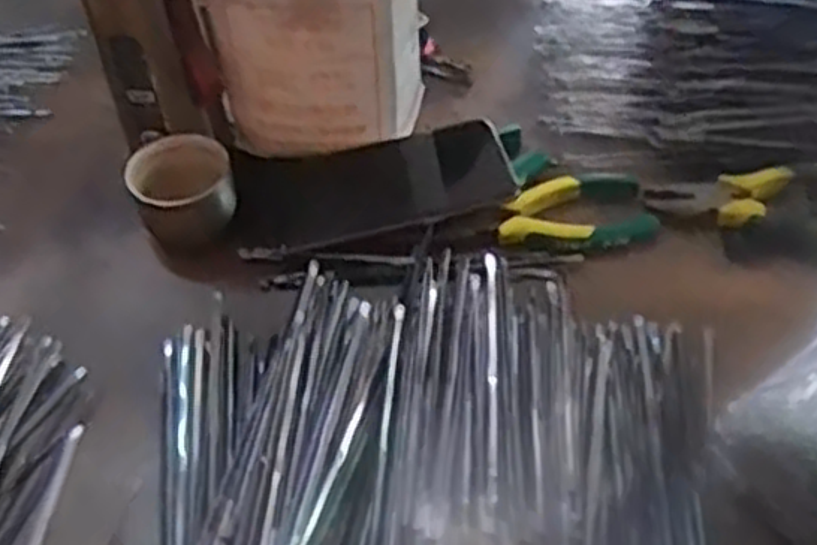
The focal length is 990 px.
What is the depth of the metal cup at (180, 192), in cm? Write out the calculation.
Endpoints: (180, 134), (180, 251)
Physical size: about 7.4 cm
Size in pixels = 251 - 134 = 117 px
Depth = focal length * physical size / size in pixels = 990 * 7.4 / 117 = 62.6 cm
